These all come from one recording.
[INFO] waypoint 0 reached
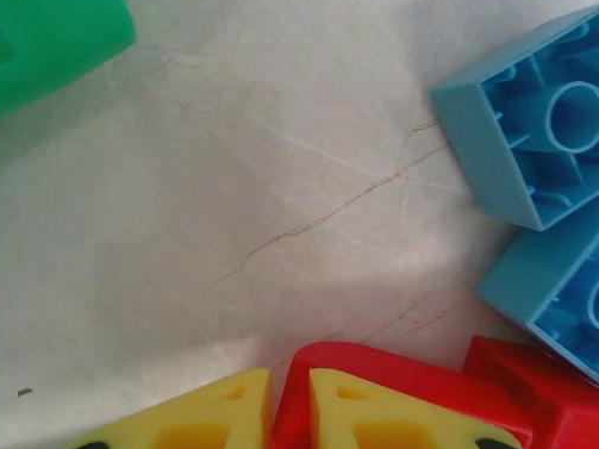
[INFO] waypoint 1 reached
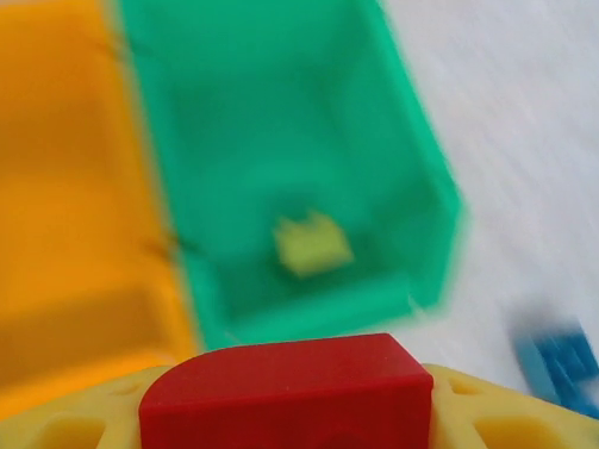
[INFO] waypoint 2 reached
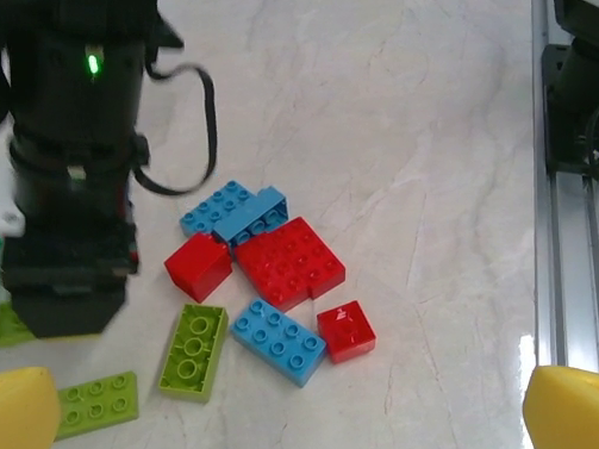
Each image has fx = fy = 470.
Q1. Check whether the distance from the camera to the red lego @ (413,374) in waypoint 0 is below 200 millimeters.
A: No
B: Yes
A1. B

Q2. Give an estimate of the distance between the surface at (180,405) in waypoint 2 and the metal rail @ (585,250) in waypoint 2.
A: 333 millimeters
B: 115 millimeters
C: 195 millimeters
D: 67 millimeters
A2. A

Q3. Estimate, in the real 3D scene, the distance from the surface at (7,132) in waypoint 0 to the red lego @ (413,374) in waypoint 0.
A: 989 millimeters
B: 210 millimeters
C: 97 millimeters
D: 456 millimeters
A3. C

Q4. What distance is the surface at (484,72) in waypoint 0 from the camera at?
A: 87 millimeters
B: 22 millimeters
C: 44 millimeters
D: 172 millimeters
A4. A

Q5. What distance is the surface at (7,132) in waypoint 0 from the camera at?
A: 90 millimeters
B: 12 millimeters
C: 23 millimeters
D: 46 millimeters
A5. A

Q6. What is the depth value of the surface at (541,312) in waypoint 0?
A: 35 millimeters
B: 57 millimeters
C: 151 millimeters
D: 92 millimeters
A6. D

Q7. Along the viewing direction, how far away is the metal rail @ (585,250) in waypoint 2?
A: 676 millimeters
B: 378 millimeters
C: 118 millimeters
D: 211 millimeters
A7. B

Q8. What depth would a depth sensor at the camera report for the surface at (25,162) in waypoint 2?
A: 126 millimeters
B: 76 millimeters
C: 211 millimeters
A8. C

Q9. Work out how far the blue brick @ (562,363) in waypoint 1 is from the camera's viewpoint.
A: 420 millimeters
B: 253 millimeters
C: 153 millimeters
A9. B

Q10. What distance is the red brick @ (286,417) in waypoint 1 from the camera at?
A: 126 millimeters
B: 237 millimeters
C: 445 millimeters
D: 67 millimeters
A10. D

